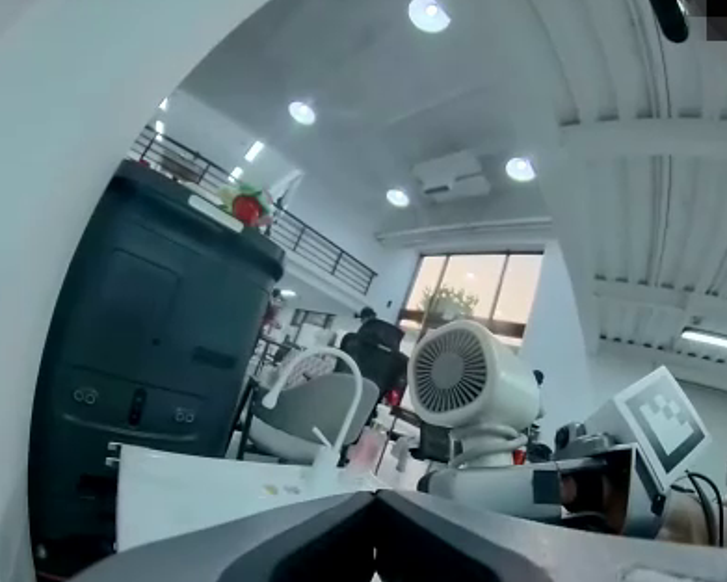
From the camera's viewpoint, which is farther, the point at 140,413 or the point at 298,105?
the point at 298,105

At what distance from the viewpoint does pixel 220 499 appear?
0.414 meters

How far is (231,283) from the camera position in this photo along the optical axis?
0.687 m

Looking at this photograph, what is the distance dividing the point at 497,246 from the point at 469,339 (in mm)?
6515

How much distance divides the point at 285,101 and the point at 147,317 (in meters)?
5.694

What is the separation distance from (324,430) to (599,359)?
15.342ft

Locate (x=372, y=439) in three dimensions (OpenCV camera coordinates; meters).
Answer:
(0.024, 0.424, 0.725)

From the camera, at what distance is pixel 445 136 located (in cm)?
469.0

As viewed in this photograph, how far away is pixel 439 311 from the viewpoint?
6423mm

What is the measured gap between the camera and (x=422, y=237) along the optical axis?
7.011 metres

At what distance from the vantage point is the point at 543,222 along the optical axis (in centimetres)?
479.8

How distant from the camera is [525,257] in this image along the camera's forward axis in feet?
18.035

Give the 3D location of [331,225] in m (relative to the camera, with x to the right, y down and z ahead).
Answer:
(-0.774, -1.609, 6.964)

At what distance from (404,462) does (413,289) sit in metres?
5.790

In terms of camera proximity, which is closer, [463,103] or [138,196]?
[138,196]

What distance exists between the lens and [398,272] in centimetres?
742.2

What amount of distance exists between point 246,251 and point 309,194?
6.346 meters

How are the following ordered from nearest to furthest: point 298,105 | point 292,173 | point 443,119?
point 443,119 < point 298,105 < point 292,173

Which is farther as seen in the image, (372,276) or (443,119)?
(372,276)

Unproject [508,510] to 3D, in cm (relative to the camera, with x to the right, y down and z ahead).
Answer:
(8.0, 11.8, 11.3)

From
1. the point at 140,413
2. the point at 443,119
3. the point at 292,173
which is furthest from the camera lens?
the point at 292,173

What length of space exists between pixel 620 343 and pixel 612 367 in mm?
411

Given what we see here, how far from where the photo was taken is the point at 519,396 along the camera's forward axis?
0.547ft
